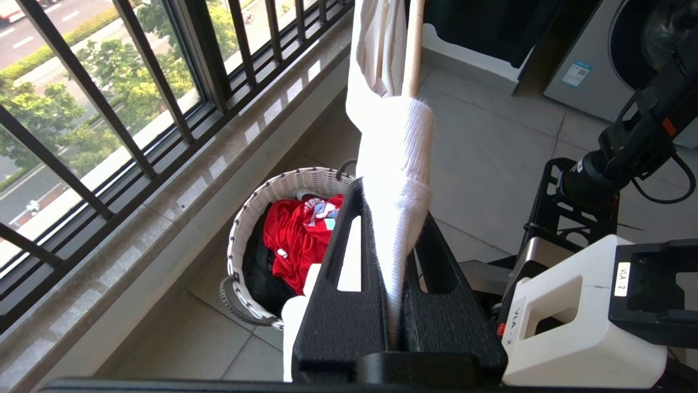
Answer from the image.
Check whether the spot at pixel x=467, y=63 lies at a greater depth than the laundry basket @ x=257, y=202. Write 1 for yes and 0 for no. 1
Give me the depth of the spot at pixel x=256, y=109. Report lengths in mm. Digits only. 1026
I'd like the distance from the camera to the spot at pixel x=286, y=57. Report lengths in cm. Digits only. 107.6
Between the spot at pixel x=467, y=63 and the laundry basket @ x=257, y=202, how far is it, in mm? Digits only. 1188
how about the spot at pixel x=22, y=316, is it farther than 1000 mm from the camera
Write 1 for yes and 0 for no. 0
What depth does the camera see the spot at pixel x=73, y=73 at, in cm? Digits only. 59.7
